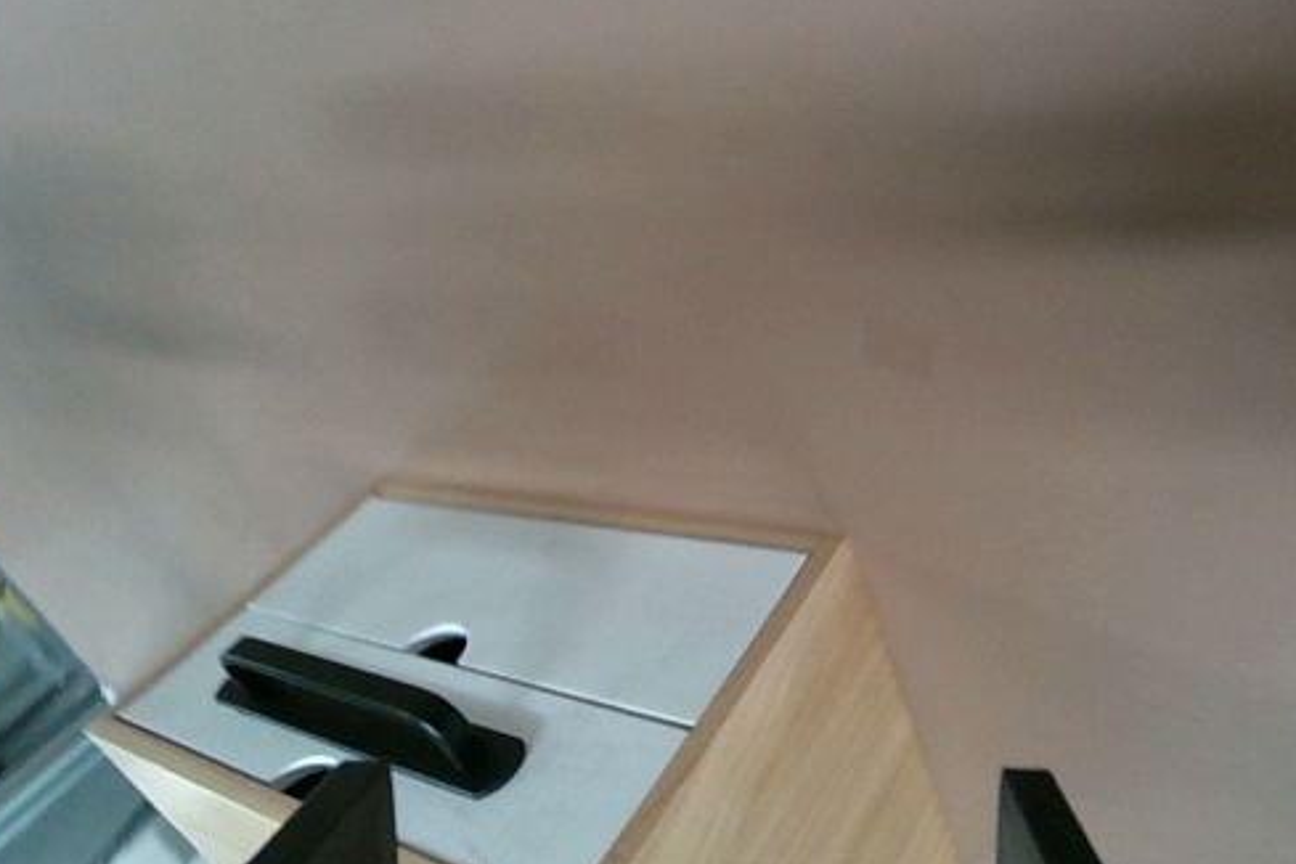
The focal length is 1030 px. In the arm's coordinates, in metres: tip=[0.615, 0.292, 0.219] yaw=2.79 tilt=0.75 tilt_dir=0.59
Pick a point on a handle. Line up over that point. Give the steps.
Handle: pixel (388, 719)
Spot straight below the gripper: (1071, 206)
Gap right in the image ≈ -0.205 m
Gap up in the image ≈ -0.217 m
Image right, in the arm's axes = (cos(yaw), sin(yaw)) = (cos(2.79), sin(2.79)) = (-0.939, 0.344)
Image up, in the arm's axes = (-sin(yaw), cos(yaw)) = (-0.344, -0.939)
Move = gap right × image right + gap up × image up = -0.205 × (-0.939, 0.344) + (-0.217) × (-0.344, -0.939) = (0.267, 0.133) m
Goal = tip + move = (0.615, 0.292) + (0.267, 0.133) = (0.882, 0.425) m
Distance to move = √(0.267² + 0.133²) = 0.298 m
Lined up to begin with (within 0.02 m)? 0.298 ≥ 0.02, so no
